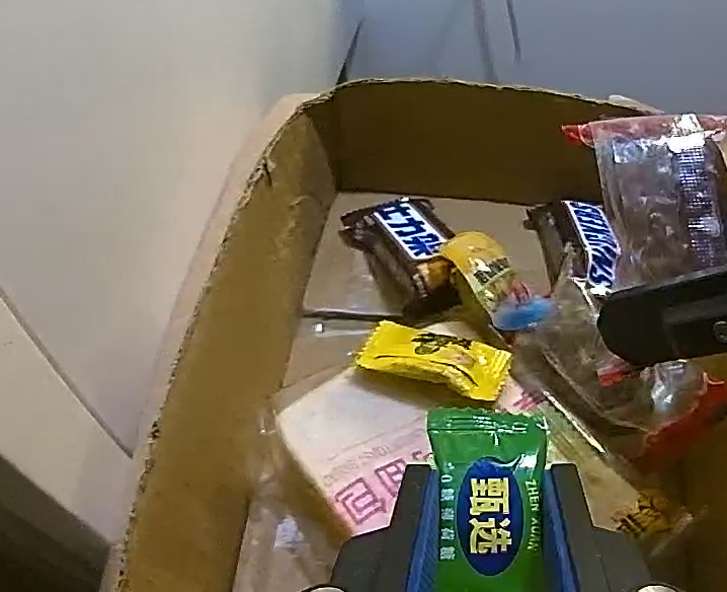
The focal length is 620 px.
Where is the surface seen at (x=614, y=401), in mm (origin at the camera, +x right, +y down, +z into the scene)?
(77, 33, 179)

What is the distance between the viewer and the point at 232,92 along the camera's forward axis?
0.343 meters

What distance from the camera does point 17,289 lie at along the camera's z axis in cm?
16.9

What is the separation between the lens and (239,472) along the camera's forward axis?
199 millimetres

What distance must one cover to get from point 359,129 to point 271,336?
105 mm

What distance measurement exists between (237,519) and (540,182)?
7.65 inches

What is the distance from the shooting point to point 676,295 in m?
0.118

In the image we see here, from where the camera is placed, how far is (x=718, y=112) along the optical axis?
70.2cm

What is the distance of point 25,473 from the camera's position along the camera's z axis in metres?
0.160

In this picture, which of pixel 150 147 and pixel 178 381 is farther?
pixel 150 147

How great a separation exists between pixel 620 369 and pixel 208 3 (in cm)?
25.9

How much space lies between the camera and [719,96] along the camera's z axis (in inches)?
26.99

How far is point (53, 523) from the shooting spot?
0.185 metres

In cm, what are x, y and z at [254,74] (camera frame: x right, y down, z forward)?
(-7.3, -13.8, 37.4)

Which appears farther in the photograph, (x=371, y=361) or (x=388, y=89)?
(x=388, y=89)

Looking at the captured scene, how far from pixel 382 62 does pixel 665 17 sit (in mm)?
354

